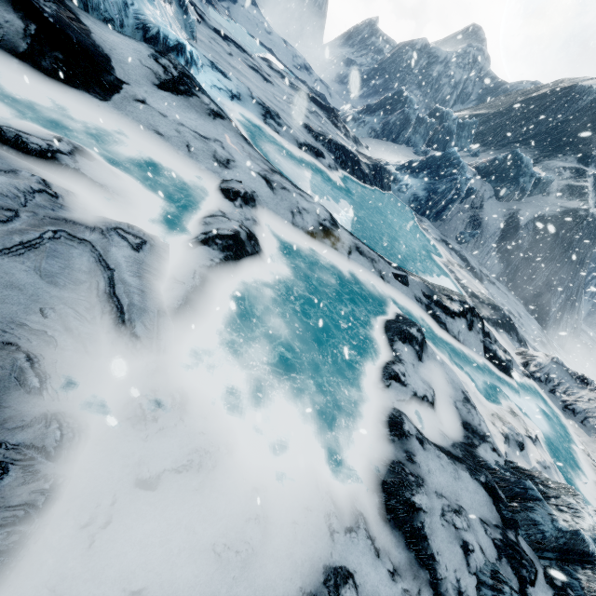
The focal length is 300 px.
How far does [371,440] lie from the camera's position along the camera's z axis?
4602 mm

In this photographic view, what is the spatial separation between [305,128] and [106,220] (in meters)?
17.4

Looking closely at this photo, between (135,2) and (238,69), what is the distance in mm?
8576

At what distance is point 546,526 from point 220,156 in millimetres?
9184

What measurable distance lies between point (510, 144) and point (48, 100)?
175 feet

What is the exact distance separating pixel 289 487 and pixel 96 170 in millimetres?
5209

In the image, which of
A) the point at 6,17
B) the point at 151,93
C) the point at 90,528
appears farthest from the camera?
the point at 151,93

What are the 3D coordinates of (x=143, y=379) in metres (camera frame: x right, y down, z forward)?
(-1.60, 0.84, 3.09)

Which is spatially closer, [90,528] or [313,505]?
[90,528]

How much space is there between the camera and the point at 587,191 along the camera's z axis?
3428cm

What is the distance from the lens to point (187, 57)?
1049cm

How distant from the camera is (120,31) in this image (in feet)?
28.6

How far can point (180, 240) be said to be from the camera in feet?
16.0

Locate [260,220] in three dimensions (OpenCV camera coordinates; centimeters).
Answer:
(-88, -181, 693)

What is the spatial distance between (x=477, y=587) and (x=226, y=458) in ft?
10.7

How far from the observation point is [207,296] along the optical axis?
4.35 meters

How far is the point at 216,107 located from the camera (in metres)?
8.80

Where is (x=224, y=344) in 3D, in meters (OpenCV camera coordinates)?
(-1.04, 0.66, 4.23)

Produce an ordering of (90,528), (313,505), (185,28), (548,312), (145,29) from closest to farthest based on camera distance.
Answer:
(90,528)
(313,505)
(145,29)
(185,28)
(548,312)

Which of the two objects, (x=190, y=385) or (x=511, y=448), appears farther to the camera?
(x=511, y=448)

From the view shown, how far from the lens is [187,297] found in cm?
403

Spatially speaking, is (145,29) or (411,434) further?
(145,29)

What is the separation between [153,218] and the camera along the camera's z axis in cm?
489
